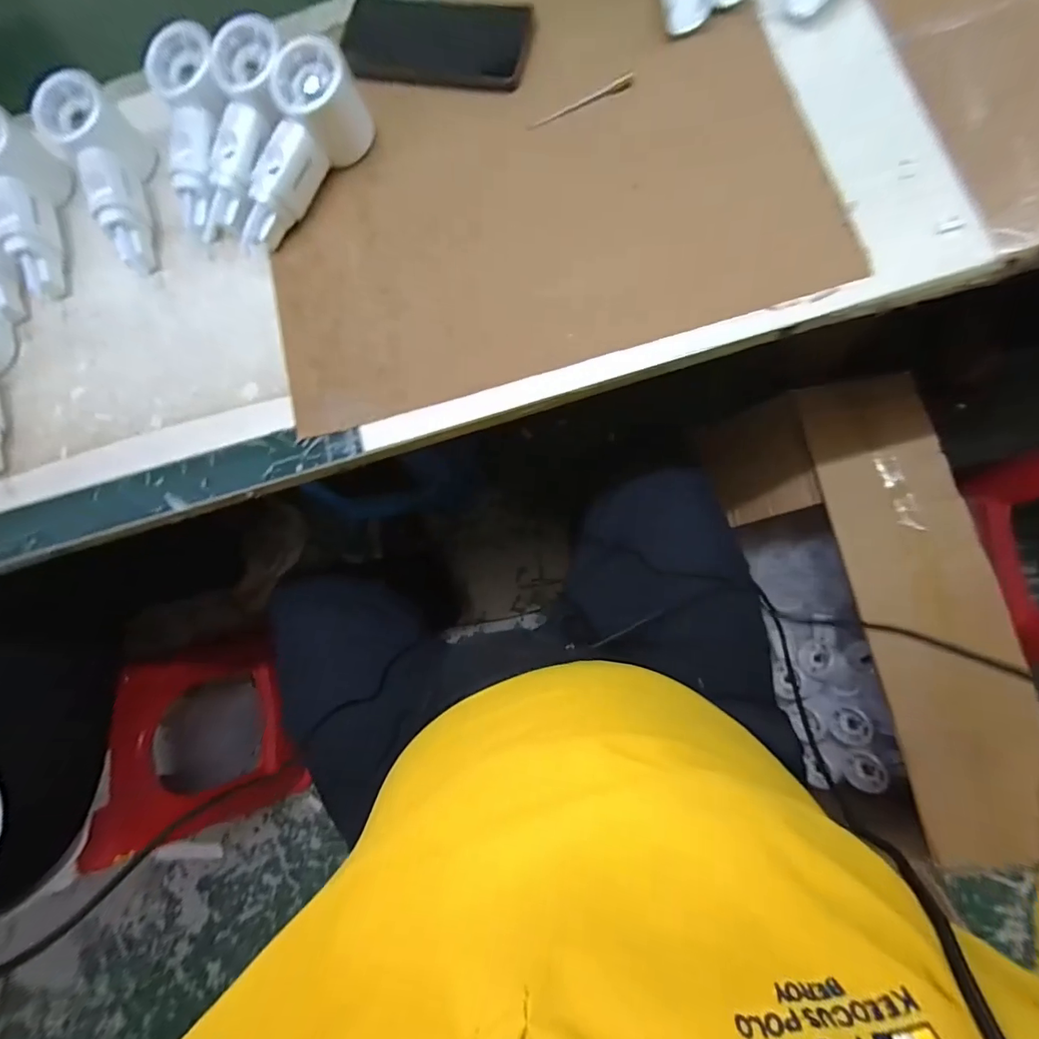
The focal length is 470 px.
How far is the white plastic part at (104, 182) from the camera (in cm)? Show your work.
Opposite edges: (40, 84), (158, 267)
Actual size ≈ 18.4 cm
Apparent size = √((158 − 40)² + (267 − 84)²) = 218 px
Depth = focal length × actual size ÷ apparent size = 470 × 18.4 ÷ 218 = 39.7 cm
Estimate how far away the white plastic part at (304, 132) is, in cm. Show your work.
Opposite edges: (313, 35), (275, 251)
Actual size ≈ 17.5 cm
Apparent size = √((313 − 275)² + (251 − 35)²) = 219 px
Depth = focal length × actual size ÷ apparent size = 470 × 17.5 ÷ 219 = 37.6 cm
